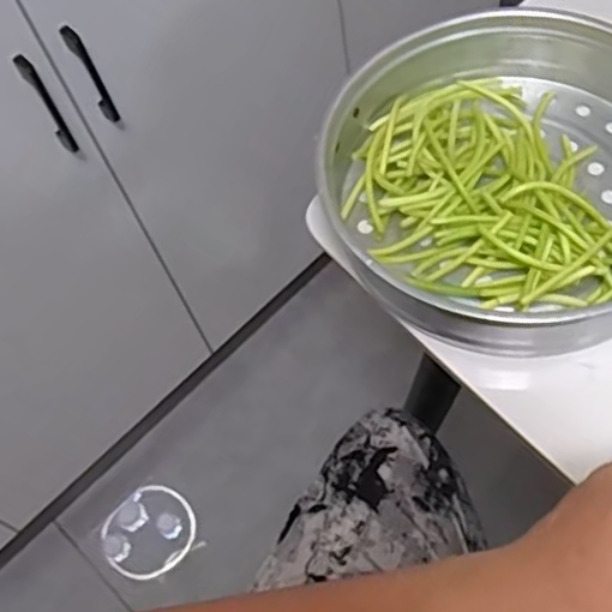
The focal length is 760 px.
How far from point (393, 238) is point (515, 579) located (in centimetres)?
27.1

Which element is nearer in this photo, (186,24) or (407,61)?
(407,61)

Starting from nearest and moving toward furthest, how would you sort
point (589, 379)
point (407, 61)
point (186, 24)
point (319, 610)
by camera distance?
1. point (319, 610)
2. point (589, 379)
3. point (407, 61)
4. point (186, 24)

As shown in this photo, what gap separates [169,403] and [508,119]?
869 millimetres

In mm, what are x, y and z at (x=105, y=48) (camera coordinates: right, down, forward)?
(-203, -262, 788)

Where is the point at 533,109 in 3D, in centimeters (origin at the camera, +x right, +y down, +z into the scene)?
(17.6, -15.2, 56.8)

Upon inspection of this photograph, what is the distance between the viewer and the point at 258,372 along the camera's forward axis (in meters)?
1.343

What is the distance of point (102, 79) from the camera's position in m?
0.808

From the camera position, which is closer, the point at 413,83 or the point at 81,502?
the point at 413,83

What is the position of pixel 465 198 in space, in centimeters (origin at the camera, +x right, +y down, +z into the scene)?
(10.7, -7.3, 50.4)

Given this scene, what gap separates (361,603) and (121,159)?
0.704m

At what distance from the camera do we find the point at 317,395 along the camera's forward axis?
4.327 ft

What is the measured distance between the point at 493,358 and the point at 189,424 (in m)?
0.917

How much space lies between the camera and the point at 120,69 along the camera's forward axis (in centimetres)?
81.8

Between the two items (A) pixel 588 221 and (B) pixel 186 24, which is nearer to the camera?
(A) pixel 588 221

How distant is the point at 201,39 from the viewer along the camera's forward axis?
0.875 meters

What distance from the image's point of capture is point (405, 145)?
1.790 ft

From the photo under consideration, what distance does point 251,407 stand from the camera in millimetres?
1327

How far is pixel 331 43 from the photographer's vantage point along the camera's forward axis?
103.5cm

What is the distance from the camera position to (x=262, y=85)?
99.5cm

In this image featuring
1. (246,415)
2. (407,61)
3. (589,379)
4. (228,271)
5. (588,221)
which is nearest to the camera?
(589,379)

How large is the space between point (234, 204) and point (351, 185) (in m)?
0.569

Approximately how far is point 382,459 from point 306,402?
62.6 centimetres
